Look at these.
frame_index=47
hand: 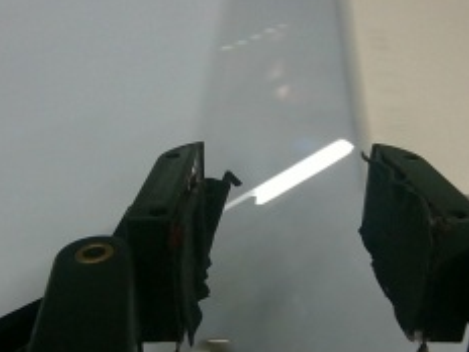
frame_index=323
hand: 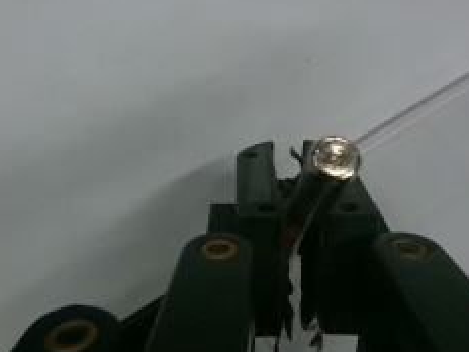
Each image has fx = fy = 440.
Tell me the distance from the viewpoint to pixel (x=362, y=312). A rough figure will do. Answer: ~8 cm
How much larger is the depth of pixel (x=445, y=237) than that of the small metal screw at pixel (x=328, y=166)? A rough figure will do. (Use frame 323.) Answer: ~5 cm
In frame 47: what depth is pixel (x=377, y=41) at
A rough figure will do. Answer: ~21 cm
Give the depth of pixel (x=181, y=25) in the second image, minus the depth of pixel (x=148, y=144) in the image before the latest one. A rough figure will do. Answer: -3 cm
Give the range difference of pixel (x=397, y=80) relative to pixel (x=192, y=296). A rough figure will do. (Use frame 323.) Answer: ~7 cm
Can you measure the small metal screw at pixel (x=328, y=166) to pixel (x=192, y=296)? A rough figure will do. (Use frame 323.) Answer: ~3 cm
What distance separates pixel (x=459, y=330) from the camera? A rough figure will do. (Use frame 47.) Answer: ~8 cm
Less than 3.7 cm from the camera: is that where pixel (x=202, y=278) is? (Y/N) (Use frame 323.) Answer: N
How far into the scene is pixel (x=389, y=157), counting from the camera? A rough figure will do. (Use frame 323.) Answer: ~13 cm
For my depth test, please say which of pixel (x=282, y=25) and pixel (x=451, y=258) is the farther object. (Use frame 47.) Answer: Pixel (x=282, y=25)
